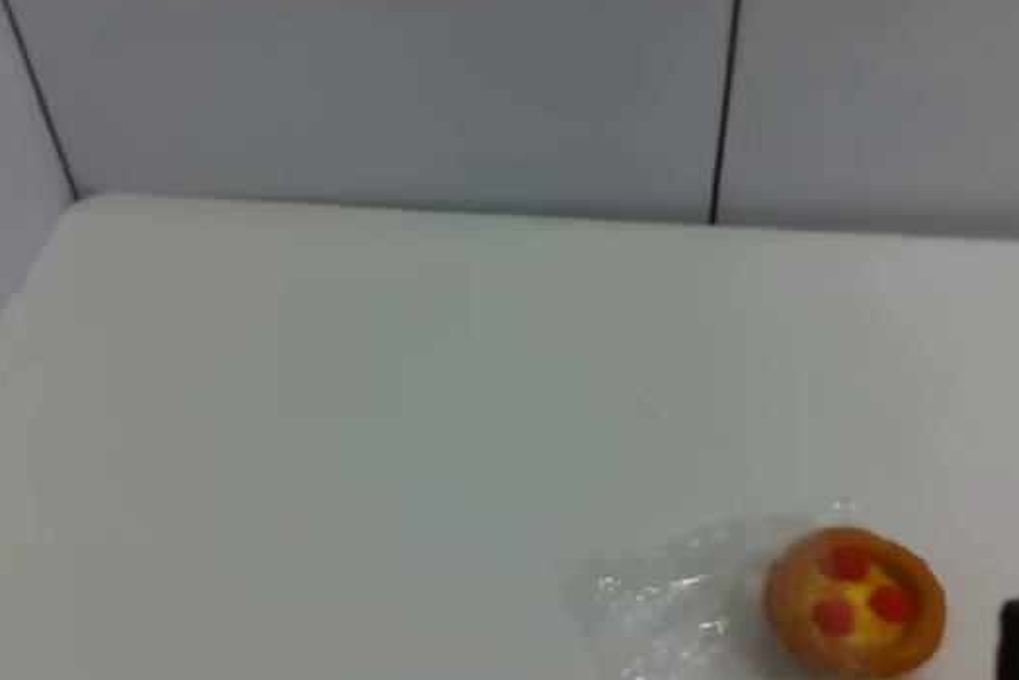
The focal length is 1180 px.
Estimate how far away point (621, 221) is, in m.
0.742
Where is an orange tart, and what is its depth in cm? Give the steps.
Pixel: (854, 602)
Edge pixels: (766, 603), (943, 603)
Apparent size = 943 - 766 = 177 px
True size ≈ 7.2 cm
Depth = focal length × true size / apparent size = 1180 × 7.2 / 177 = 48.0 cm
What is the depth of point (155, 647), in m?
0.503
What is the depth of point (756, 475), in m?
0.585
